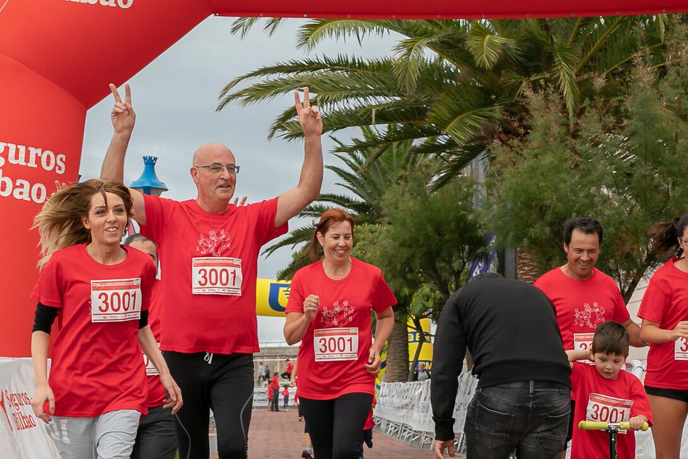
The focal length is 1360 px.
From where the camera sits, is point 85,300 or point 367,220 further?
point 367,220

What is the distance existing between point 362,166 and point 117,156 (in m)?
24.4

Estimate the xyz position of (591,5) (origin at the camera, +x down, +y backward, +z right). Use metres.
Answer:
(-1.79, -10.97, 1.98)

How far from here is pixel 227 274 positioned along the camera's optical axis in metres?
6.61

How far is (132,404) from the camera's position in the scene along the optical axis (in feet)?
19.1

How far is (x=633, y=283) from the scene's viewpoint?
2214cm

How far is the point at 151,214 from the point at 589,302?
2.73 metres

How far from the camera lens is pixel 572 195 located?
66.7 feet

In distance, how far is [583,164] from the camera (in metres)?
20.4

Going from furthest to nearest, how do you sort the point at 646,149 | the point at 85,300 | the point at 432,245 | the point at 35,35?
the point at 432,245
the point at 646,149
the point at 35,35
the point at 85,300

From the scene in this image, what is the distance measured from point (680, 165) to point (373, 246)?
44.4 feet

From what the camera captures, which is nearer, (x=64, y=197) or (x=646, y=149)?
(x=64, y=197)

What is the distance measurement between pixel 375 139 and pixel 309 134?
55.0 ft

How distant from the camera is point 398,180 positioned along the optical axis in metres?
33.1

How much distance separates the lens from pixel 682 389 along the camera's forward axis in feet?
25.8

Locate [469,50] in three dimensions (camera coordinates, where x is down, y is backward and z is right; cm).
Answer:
(-272, -2074, 190)

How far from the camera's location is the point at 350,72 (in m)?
22.4

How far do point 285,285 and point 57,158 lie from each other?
104 ft

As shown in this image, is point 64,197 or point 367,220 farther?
point 367,220

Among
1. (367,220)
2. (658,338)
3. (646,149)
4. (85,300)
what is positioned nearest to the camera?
(85,300)

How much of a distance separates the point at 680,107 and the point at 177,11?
11012 millimetres

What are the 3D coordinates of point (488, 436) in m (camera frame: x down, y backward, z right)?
(0.98, -6.56, 0.69)

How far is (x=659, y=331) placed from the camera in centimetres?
772
